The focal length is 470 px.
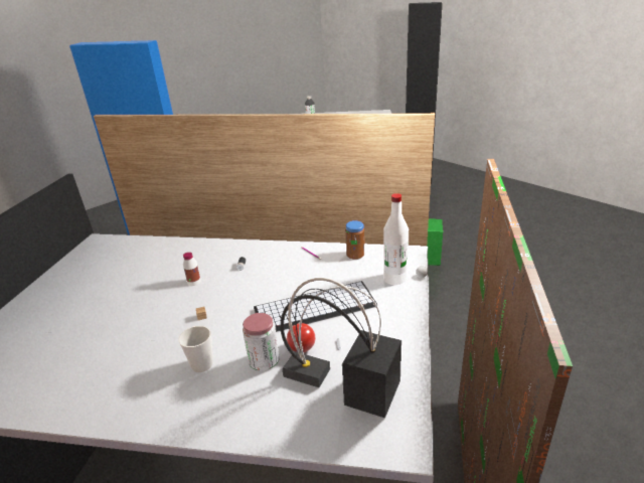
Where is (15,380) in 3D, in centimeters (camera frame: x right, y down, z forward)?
(-80.2, 36.6, 125.8)

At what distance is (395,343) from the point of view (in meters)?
1.08

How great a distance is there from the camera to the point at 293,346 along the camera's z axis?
124.2 cm

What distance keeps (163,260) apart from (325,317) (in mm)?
708

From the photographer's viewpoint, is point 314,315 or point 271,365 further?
point 314,315

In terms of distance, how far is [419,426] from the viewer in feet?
3.44

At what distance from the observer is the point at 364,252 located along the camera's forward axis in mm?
1672

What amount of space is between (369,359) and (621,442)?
4.898 feet

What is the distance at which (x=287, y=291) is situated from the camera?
152.4 cm

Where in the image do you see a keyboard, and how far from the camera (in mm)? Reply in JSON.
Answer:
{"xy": [317, 307], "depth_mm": 1417}

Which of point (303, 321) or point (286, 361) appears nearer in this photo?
point (286, 361)

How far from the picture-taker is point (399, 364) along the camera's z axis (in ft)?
3.68

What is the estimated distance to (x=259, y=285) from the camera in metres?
1.56

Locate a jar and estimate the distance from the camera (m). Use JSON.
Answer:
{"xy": [354, 239], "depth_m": 1.615}

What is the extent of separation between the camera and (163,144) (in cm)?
197.7

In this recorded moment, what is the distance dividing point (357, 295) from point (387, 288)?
0.374 ft

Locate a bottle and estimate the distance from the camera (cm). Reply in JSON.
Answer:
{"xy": [395, 245], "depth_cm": 143.9}

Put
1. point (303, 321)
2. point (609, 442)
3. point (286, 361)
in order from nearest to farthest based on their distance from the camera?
point (286, 361), point (303, 321), point (609, 442)

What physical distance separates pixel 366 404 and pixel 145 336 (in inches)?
27.22

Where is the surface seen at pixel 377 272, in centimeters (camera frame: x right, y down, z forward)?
(19.0, 10.5, 158.5)
